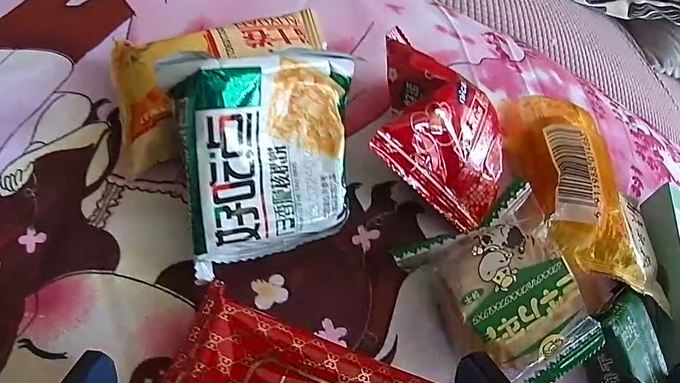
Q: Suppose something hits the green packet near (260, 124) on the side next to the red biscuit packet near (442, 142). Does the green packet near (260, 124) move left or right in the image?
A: left
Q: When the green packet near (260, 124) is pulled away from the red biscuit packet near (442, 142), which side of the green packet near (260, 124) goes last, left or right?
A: right
